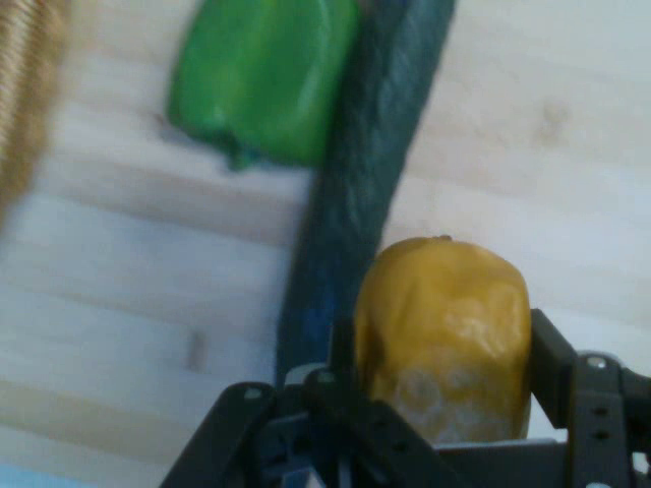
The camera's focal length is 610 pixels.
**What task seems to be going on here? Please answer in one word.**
Grasping

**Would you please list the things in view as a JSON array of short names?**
["black gripper", "wrinkled yellow-orange item", "green bell pepper", "long dark green item", "tan woven-looking object", "light wooden surface"]

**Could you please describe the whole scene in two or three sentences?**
A black gripper is around a wrinkled yellow-orange item that looks like a fruit or vegetable, above a light wooden surface. A green bell pepper and a long dark green item resembling a cucumber lie on the surface. Part of a tan, woven-looking object shows at the left edge, and a bit of light blue is visible in the lower left corner.

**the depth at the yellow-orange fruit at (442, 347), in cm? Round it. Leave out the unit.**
15

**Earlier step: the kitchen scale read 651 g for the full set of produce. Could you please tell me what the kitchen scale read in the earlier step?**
The kitchen scale read 651 g.

